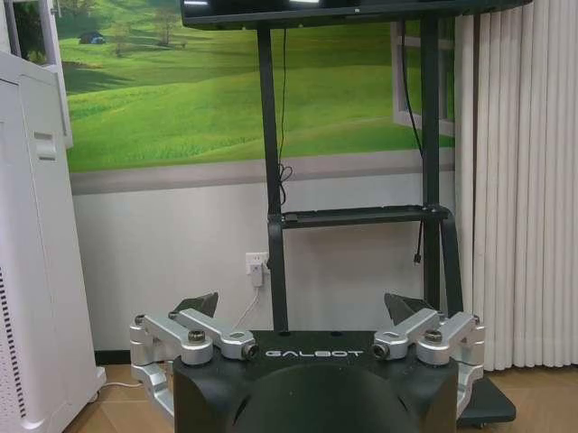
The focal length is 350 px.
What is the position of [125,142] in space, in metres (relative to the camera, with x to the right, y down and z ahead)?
(-0.578, -0.282, 1.289)

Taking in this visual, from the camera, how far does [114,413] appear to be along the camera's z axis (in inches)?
44.33

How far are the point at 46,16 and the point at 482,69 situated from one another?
1.473 meters

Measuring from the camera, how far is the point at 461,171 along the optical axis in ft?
3.724

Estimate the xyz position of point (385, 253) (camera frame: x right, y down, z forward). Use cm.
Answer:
(37.3, 12.6, 131.2)

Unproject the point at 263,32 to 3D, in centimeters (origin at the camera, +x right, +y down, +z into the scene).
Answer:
(-6.5, -57.4, 107.9)

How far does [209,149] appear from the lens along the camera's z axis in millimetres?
1281

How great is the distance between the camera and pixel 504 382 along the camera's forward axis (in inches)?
45.62

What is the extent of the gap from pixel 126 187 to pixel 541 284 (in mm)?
1476

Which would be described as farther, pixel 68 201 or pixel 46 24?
pixel 46 24

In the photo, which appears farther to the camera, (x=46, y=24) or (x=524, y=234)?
(x=46, y=24)

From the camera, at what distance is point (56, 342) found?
3.187ft

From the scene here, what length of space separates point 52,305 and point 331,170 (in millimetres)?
955

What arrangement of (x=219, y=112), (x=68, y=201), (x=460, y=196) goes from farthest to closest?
(x=219, y=112) → (x=460, y=196) → (x=68, y=201)

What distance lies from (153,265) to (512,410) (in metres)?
1.224

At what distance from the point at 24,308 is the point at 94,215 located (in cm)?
52.9

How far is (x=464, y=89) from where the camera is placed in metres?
1.099

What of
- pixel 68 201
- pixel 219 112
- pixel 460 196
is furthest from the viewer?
pixel 219 112

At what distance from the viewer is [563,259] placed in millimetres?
1136

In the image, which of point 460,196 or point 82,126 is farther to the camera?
point 82,126

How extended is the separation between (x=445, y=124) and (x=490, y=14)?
13.29 inches

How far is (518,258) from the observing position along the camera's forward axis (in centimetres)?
114.7

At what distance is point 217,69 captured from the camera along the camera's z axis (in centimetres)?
123.9
